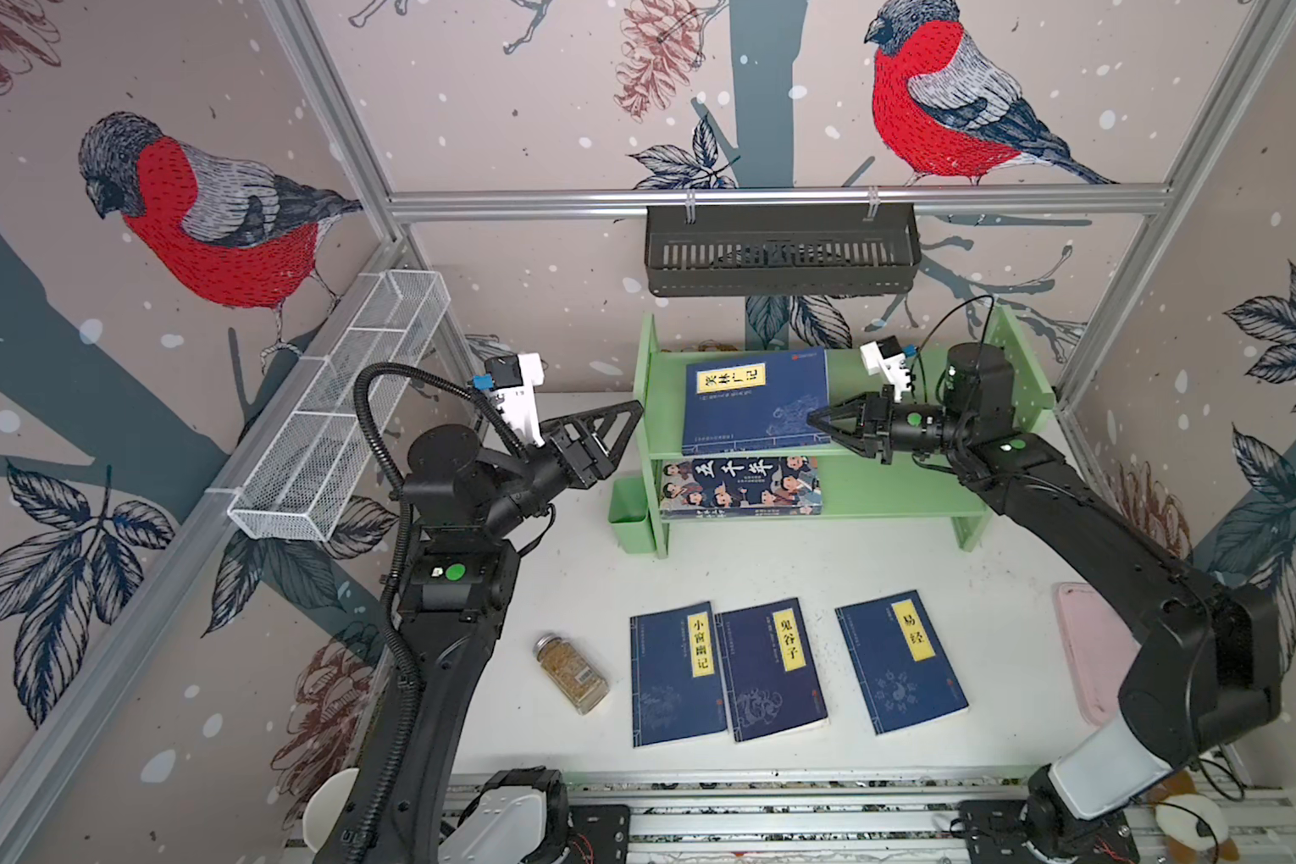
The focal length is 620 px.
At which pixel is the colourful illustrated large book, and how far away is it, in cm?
(713, 486), 90.4 cm
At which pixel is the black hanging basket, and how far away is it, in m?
(684, 255), 0.948 m
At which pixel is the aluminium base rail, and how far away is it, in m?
(798, 846), 0.748 m
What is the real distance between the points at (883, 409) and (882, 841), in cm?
53.0
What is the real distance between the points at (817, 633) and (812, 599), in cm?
5.1
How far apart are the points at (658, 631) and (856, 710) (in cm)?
30.2
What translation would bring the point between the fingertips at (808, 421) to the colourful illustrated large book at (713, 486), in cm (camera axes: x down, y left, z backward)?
8.9, 12.2, -15.5
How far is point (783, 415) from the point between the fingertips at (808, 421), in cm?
3.3
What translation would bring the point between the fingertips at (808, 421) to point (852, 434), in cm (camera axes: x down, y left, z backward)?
1.7, -4.6, 4.4
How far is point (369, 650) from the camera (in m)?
0.916
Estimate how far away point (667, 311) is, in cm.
112.1
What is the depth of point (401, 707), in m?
0.438
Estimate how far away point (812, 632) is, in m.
0.916
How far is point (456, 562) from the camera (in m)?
0.518
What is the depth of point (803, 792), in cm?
80.0
